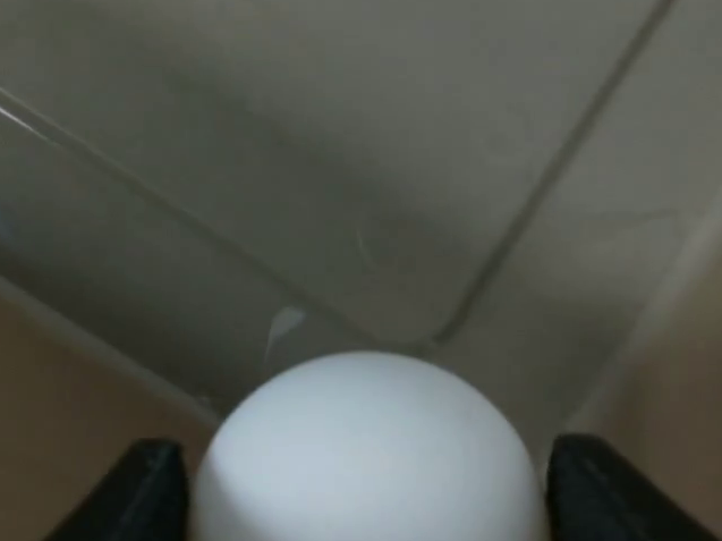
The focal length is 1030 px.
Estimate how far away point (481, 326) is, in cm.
20.6
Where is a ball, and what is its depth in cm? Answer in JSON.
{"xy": [370, 520], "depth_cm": 9.5}
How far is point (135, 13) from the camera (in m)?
0.21
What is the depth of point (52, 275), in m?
0.21
